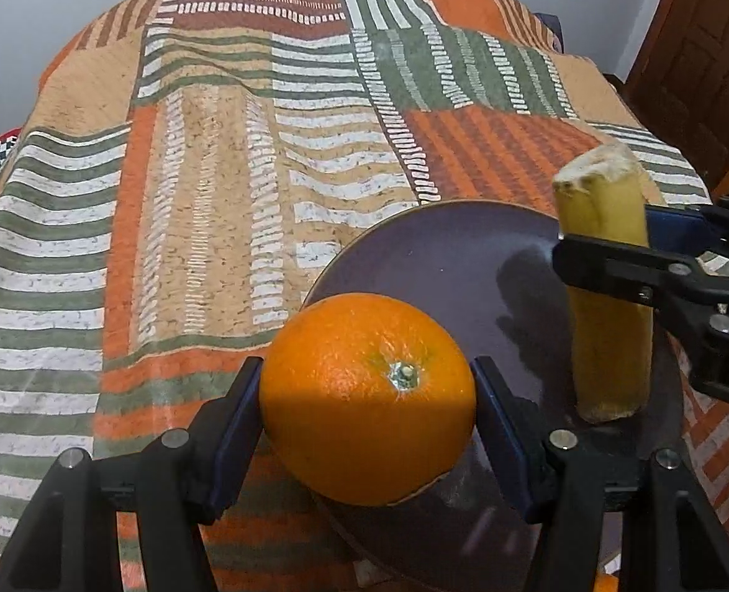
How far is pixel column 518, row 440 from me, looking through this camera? Approximately 7.6 cm.
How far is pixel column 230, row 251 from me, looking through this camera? Approximately 18.6 cm.
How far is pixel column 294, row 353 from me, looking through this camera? Approximately 9.3 cm.
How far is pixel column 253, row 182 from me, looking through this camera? Approximately 20.1 cm.
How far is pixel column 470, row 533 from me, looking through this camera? Approximately 12.6 cm.
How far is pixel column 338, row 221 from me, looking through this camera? Approximately 19.8 cm.
